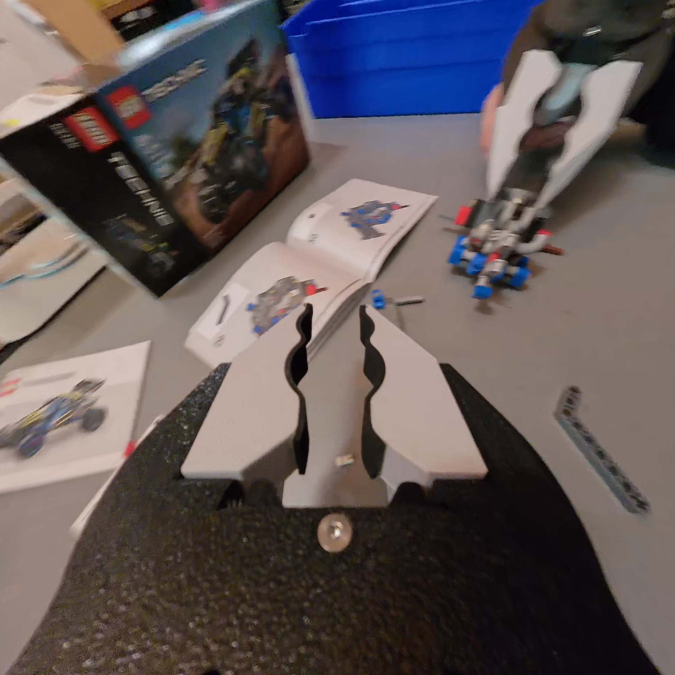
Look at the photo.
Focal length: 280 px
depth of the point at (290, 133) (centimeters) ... 31.9
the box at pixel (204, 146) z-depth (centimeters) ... 24.7
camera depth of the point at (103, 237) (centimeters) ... 21.7
